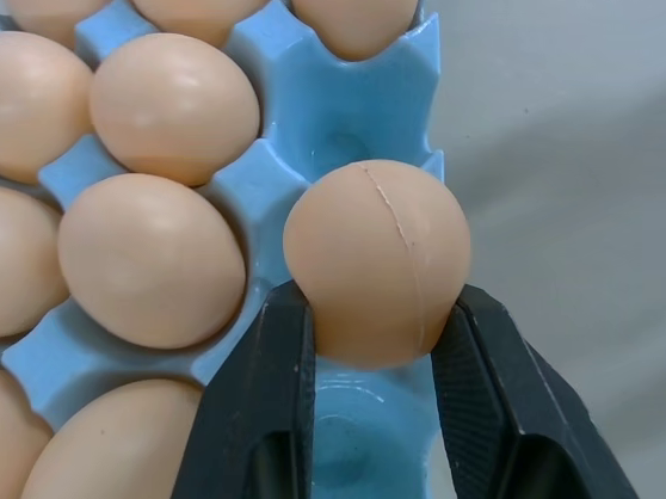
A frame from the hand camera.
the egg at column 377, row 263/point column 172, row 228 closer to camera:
The egg at column 377, row 263
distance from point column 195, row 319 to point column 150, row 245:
17 mm
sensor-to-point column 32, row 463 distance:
95 mm
